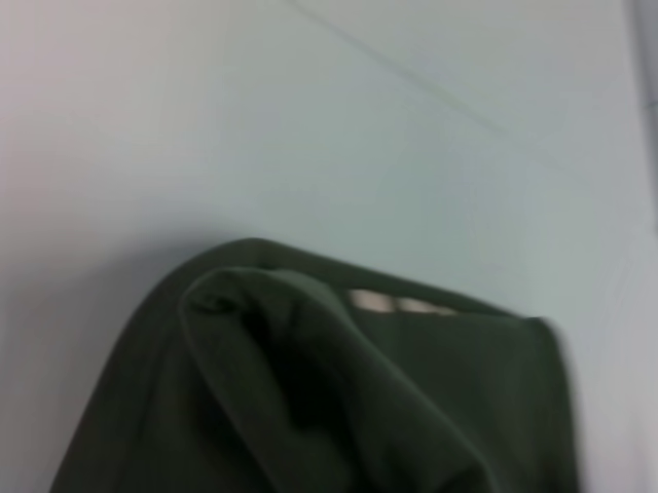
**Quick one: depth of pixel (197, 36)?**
13.5 inches

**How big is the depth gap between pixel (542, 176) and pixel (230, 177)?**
11.7 inches

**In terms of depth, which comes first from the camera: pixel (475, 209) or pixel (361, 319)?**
Pixel (361, 319)

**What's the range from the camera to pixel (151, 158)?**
12.0 inches

